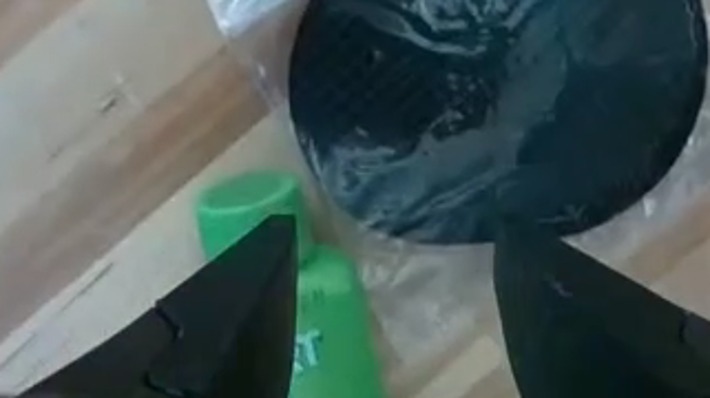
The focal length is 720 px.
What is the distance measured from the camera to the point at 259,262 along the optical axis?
8.8cm

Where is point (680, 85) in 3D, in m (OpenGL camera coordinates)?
(0.075, 0.026, -0.165)

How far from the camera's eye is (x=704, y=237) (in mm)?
187

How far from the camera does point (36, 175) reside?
5.96 inches

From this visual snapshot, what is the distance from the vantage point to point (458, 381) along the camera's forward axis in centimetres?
18.7

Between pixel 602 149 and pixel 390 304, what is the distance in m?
0.061

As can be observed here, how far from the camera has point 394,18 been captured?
0.484 ft

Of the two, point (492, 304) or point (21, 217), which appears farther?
point (492, 304)

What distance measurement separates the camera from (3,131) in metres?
0.147

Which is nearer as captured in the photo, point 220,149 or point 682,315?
point 682,315

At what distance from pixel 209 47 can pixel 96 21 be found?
24 mm

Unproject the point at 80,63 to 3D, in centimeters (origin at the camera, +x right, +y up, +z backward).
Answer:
(-5.7, 2.8, -14.6)

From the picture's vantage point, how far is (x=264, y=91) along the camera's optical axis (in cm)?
15.5

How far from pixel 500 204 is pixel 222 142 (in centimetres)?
6.4

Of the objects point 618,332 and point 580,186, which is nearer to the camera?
point 618,332

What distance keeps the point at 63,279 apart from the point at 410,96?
0.087 metres

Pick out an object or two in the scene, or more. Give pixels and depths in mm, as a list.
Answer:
- bright green tube (337, 394): 152 mm

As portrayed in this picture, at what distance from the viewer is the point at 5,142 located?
0.486 ft
